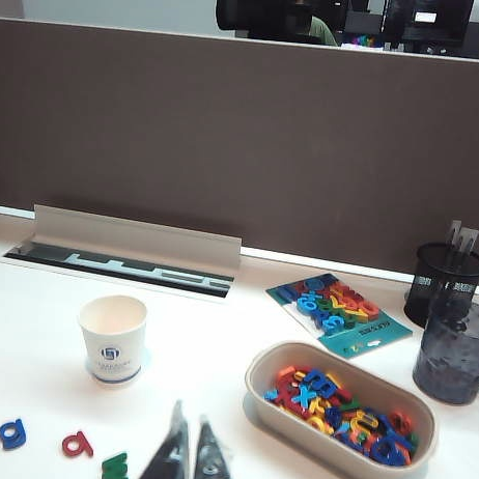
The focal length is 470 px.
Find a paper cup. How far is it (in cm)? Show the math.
Pixel: (112, 320)
Opposite edges: (112, 296), (112, 383)
Size in pixels = 383 − 296 = 87 px
Real size ≈ 9.5 cm
Distance from the camera = focal length × real size ÷ size in pixels = 470 × 9.5 ÷ 87 = 51.3 cm
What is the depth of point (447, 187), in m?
0.669
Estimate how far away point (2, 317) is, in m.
0.622
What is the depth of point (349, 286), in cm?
74.9
